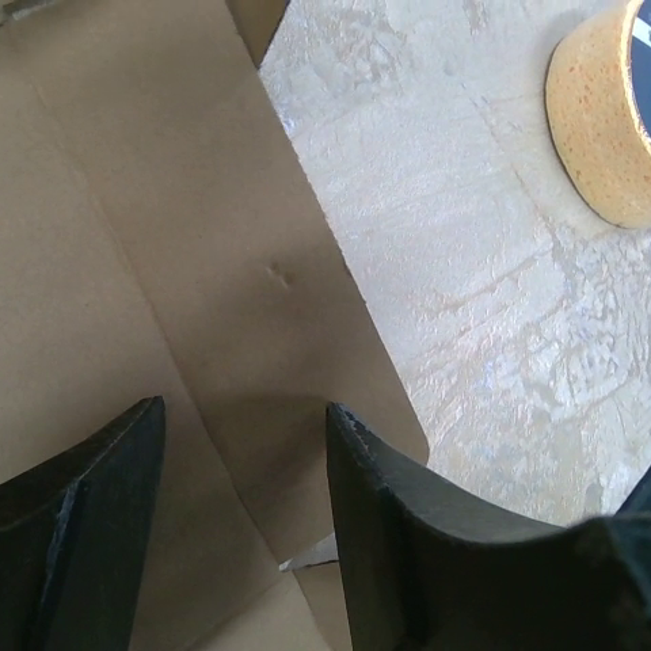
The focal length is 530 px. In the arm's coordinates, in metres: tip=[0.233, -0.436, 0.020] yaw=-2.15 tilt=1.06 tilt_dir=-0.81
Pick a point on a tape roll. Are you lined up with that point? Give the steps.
Tape roll: at (623, 73)
Going straight down, the gripper lands at: (226, 417)
Gap right in the picture ≈ 0.162 m
Gap up in the picture ≈ 0.144 m
Picture right, in the arm's axes = (cos(yaw), sin(yaw)) = (cos(-2.15), sin(-2.15)) = (-0.547, -0.837)
Picture up, in the arm's axes = (-sin(yaw), cos(yaw)) = (0.837, -0.547)
Move = gap right × picture right + gap up × picture up = 0.162 × (-0.547, -0.837) + 0.144 × (0.837, -0.547) = (0.032, -0.214) m
Goal = tip + move = (0.233, -0.436) + (0.032, -0.214) = (0.265, -0.650) m
Distance to move = √(0.032² + (-0.214)²) = 0.216 m
Lined up (within 0.02 m)? 0.216 ≥ 0.02, so no
